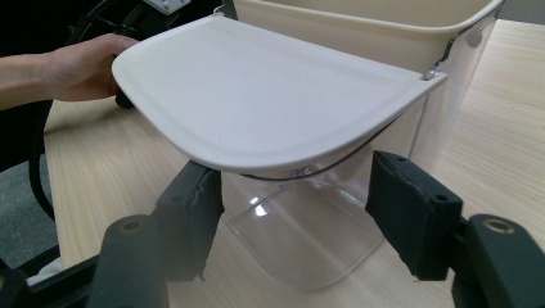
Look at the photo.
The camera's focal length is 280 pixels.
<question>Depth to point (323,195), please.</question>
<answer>around 22.5cm</answer>
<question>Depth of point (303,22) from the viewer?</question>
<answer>around 14.6cm</answer>
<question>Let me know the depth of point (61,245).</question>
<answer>around 22.7cm</answer>
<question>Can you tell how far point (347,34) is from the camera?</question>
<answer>around 12.9cm</answer>
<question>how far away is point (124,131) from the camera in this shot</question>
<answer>around 34.2cm</answer>
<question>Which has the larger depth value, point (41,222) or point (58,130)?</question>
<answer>point (41,222)</answer>
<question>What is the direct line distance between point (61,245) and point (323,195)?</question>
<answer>around 21.8cm</answer>
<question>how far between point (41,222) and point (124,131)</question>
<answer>around 116.4cm</answer>
